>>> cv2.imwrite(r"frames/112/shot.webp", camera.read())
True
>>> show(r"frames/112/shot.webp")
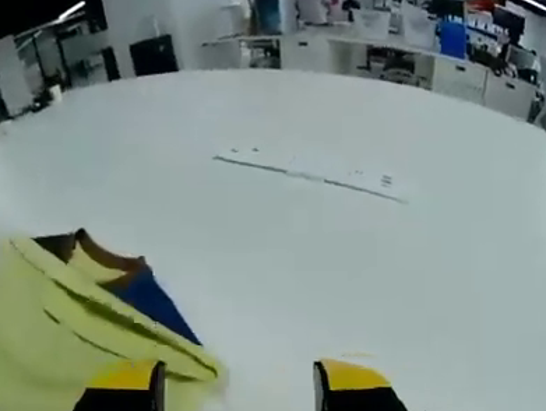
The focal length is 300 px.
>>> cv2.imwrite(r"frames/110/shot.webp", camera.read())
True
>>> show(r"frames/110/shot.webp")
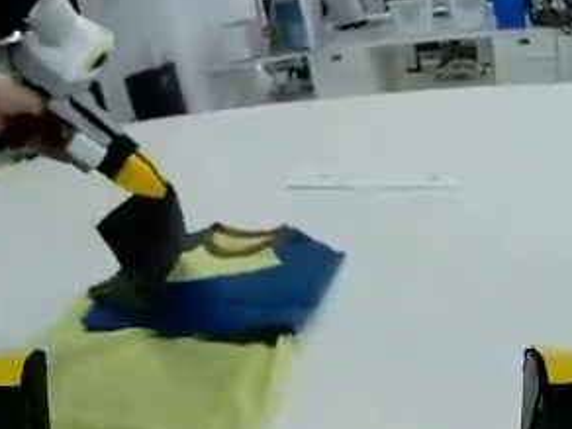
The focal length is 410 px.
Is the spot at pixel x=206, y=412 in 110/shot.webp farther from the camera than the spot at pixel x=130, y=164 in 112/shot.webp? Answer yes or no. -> no
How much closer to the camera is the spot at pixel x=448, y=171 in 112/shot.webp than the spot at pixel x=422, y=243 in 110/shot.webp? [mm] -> 105 mm
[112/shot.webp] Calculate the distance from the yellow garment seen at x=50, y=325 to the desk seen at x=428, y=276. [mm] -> about 367 mm
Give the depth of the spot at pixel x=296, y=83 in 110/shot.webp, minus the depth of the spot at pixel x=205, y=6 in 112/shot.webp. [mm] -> 1888 mm
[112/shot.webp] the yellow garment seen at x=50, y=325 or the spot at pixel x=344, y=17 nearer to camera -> the yellow garment seen at x=50, y=325
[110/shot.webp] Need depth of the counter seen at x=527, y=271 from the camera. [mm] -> about 398 mm
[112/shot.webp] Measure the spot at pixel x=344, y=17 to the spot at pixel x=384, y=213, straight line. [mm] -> about 5986 mm
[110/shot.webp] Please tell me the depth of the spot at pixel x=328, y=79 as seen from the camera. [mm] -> about 2561 mm
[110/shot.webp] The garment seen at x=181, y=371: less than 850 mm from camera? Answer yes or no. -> yes
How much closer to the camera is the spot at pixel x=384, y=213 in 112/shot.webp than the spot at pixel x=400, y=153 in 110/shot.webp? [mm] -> 438 mm
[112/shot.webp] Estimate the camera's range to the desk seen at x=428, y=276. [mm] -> about 250 mm
